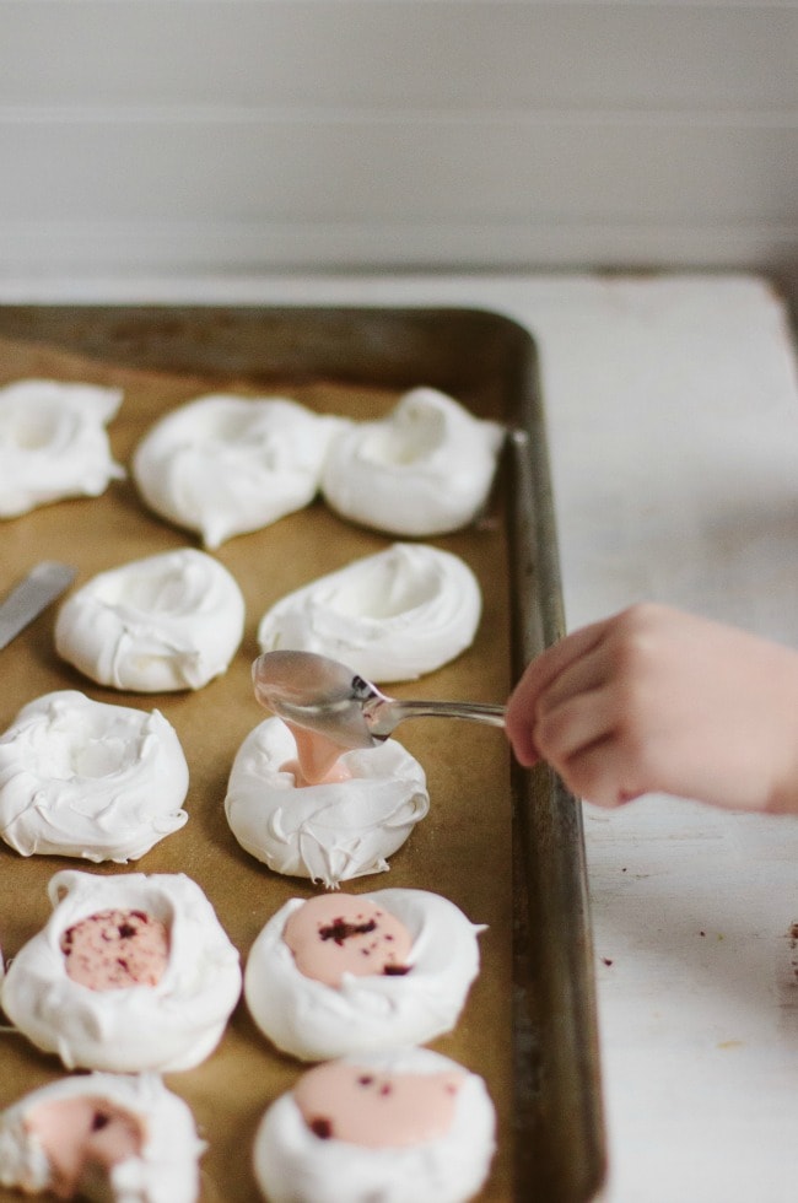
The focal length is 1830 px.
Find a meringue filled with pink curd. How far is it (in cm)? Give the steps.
Position in the image: (360, 972)
Edges: (244, 994), (478, 948)
Apparent span = √((478 − 244)² + (994 − 948)²) = 238 px
Real span ≈ 7.9 cm
Depth = focal length × real span / apparent span = 1830 × 7.9 / 238 = 60.7 cm
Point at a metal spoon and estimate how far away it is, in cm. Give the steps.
Position in the image: (345, 699)
Edges: (254, 681), (502, 726)
Apparent span = √((502 − 254)² + (726 − 681)²) = 252 px
Real span ≈ 9.2 cm
Depth = focal length × real span / apparent span = 1830 × 9.2 / 252 = 66.8 cm
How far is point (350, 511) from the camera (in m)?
0.82
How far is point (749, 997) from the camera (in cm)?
62.4
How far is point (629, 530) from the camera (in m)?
0.81
